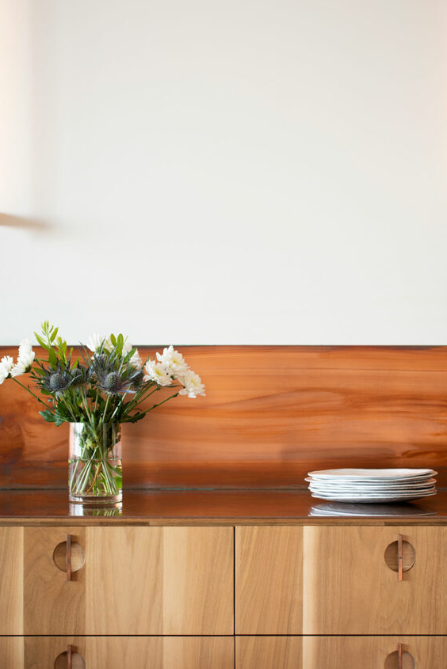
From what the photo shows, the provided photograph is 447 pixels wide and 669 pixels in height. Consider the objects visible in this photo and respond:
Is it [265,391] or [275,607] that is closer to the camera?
[275,607]

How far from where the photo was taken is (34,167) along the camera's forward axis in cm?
182

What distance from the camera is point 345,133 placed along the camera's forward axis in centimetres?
181

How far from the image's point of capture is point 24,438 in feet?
5.87

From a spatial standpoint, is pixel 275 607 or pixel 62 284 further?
pixel 62 284

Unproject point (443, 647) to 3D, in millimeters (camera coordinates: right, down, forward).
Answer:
(403, 574, 1324)

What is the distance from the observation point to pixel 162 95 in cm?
182

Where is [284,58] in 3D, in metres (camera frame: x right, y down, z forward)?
(0.15, -0.69, 1.82)

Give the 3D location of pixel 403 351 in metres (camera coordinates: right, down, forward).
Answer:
(0.44, 0.04, 1.79)

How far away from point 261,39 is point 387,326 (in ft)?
2.56

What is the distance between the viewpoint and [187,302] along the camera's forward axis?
180 cm

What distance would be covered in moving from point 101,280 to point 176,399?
35 cm

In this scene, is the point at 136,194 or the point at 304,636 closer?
the point at 304,636

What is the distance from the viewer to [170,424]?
1777 mm

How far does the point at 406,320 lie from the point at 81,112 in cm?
96

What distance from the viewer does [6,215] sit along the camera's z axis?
71.6 inches

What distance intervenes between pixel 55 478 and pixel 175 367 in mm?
472

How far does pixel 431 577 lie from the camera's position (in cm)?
133

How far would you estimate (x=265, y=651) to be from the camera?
1.32 meters

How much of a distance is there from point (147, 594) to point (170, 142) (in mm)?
1069

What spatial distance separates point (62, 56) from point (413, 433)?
1.28 meters
